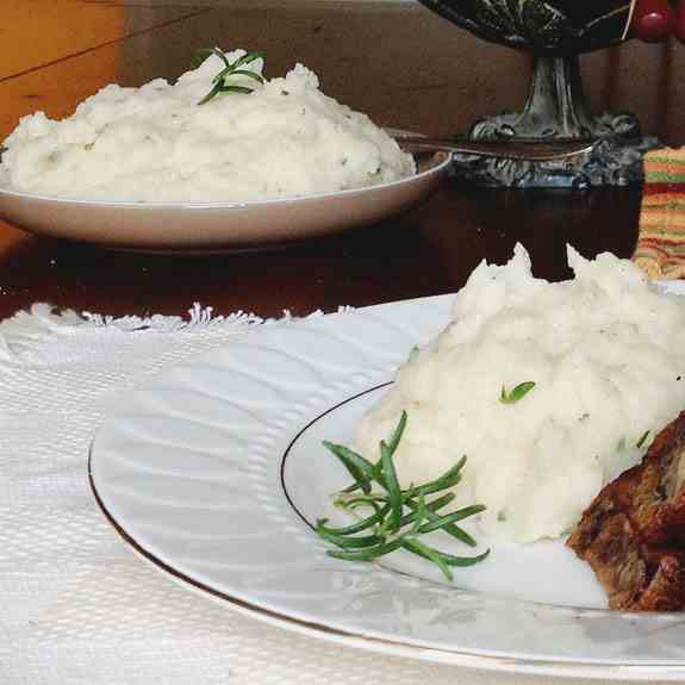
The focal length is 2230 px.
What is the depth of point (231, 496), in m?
0.70
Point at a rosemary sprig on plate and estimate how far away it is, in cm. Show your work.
Location: (396, 510)
Endpoints: (343, 490), (489, 549)
Size in the image = sqrt((489 - 343)^2 + (549 - 490)^2) = 157 px
True size: about 4.8 cm
Distance from the camera = focal length * true size / size in the image = 2230 * 4.8 / 157 = 68.2 cm
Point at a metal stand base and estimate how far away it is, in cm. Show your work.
Location: (558, 122)
Endpoints: (453, 157), (655, 138)
Size in the image = sqrt((655 - 453)^2 + (157 - 138)^2) = 203 px
True size: about 10.1 cm
Distance from the camera = focal length * true size / size in the image = 2230 * 10.1 / 203 = 111.0 cm
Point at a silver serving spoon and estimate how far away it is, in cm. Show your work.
Location: (499, 148)
Endpoints: (394, 138), (592, 148)
Size in the image = sqrt((592 - 394)^2 + (148 - 138)^2) = 198 px
True size: about 9.1 cm
Distance from the camera = focal length * true size / size in the image = 2230 * 9.1 / 198 = 102.5 cm
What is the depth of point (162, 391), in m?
0.75
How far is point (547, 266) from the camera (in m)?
0.95
